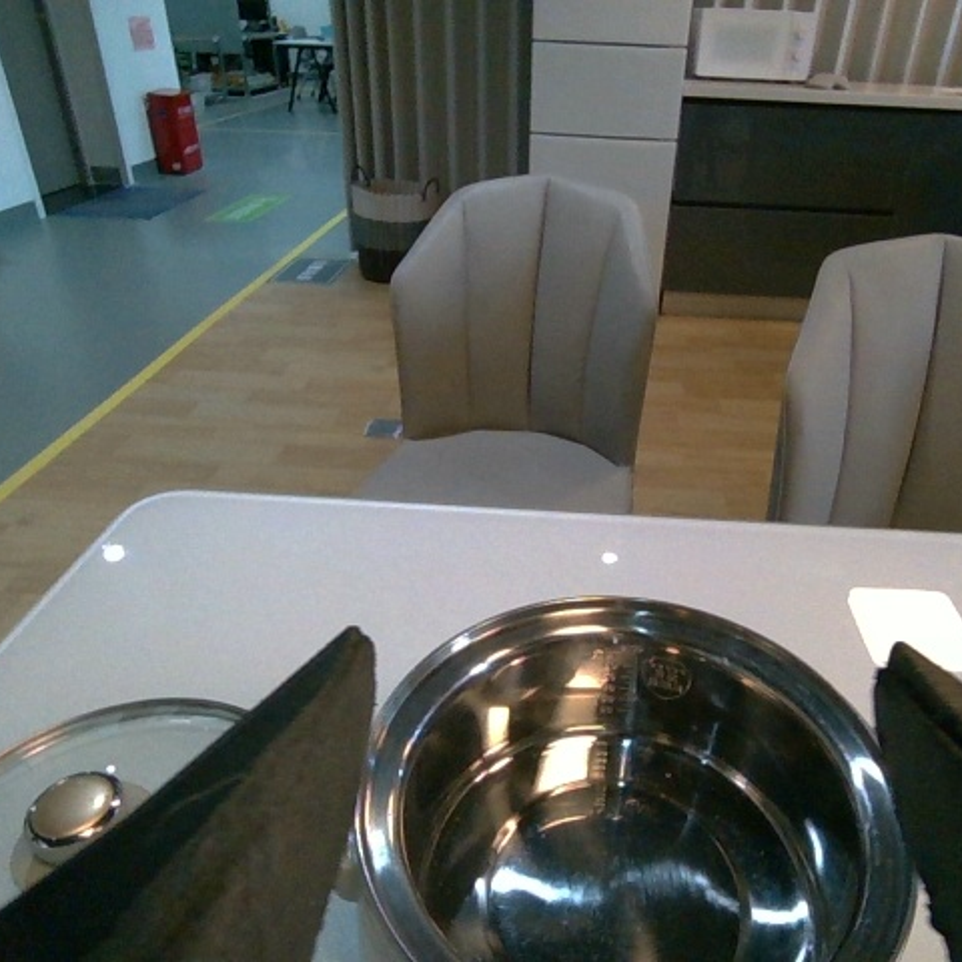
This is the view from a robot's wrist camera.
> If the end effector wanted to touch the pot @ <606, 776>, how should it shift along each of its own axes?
2.4 centimetres to the right; 29.5 centimetres down; 23.3 centimetres forward
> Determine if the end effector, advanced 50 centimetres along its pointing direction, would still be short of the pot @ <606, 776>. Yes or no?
No
